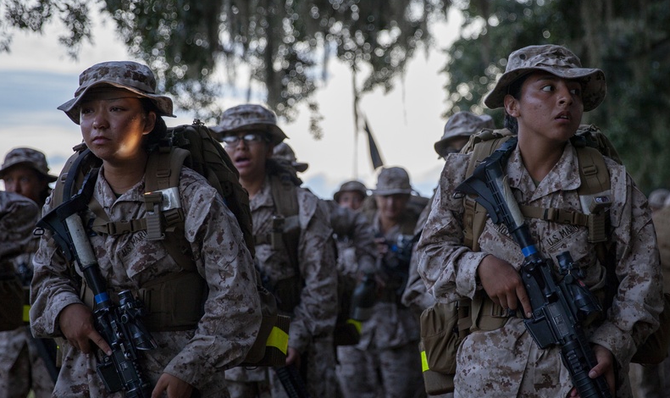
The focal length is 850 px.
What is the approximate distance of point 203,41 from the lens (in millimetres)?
8221

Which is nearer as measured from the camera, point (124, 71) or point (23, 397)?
point (124, 71)

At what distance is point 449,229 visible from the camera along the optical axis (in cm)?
358

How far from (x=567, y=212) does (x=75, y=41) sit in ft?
14.7

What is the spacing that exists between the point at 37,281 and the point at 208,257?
783 millimetres

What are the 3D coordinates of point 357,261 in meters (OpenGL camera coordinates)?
(0.19, -0.55, -7.43)

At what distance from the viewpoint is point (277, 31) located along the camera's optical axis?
28.1 feet

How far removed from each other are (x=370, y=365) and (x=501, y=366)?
454 centimetres

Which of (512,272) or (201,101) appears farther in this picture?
(201,101)

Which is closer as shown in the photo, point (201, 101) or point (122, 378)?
point (122, 378)

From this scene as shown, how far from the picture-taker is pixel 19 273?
623cm

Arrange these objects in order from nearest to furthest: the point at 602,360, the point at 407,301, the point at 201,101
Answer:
the point at 602,360
the point at 407,301
the point at 201,101

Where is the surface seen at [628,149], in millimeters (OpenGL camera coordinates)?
(5169, 872, -14873)

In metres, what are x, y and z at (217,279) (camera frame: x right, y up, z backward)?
(-0.46, -0.31, -3.29)

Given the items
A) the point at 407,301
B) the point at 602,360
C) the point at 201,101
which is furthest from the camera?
the point at 201,101

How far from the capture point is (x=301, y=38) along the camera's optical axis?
974cm

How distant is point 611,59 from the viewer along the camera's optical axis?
43.9 feet

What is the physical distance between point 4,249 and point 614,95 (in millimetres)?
11352

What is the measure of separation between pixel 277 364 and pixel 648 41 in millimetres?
7458

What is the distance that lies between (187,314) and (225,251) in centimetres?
32

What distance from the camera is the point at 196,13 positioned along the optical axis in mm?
8117

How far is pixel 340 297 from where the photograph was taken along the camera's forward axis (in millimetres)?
6405

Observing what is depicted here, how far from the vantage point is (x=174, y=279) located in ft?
11.2
